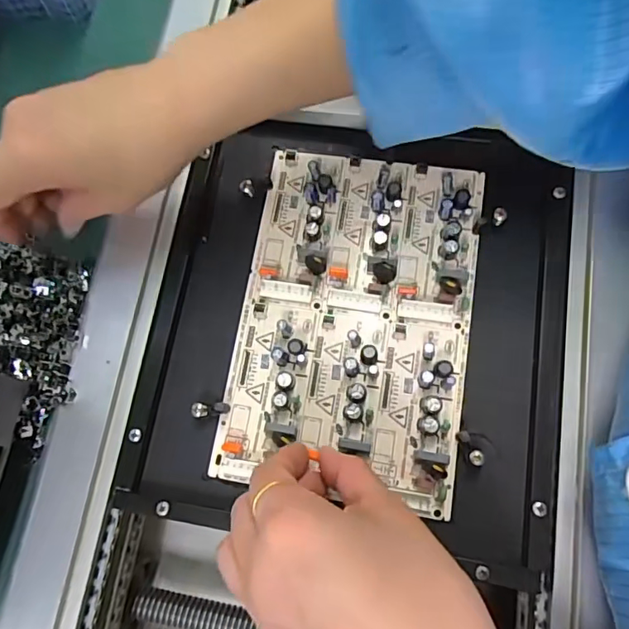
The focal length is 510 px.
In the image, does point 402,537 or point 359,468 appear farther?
point 359,468

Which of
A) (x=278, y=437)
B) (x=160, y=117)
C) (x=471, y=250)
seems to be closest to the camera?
(x=160, y=117)

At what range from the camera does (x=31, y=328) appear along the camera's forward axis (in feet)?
1.022

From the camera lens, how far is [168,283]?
0.323 metres

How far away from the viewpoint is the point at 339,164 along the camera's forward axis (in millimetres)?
338

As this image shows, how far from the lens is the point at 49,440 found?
0.998 ft

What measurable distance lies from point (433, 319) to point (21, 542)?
0.269m

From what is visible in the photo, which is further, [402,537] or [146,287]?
[146,287]

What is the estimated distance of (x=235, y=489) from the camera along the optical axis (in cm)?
29.3

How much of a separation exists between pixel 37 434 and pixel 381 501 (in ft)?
0.681

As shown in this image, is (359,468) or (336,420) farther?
(336,420)

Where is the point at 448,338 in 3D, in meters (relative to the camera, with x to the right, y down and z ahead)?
(0.079, 0.014, 0.304)

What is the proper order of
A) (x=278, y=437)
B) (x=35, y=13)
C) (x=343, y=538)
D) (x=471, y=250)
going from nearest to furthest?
(x=343, y=538), (x=278, y=437), (x=471, y=250), (x=35, y=13)

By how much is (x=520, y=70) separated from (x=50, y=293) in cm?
28.6

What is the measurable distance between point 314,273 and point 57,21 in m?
0.274

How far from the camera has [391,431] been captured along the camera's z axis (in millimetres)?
294

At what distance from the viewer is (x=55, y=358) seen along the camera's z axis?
1.005 ft

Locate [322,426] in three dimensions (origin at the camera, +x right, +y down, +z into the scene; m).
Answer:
(0.005, 0.065, 0.297)

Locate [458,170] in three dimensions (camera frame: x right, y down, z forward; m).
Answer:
(0.092, -0.092, 0.329)

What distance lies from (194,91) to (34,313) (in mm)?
171

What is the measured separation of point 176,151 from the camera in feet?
0.839

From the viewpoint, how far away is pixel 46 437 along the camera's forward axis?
0.998 ft

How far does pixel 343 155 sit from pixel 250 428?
184mm
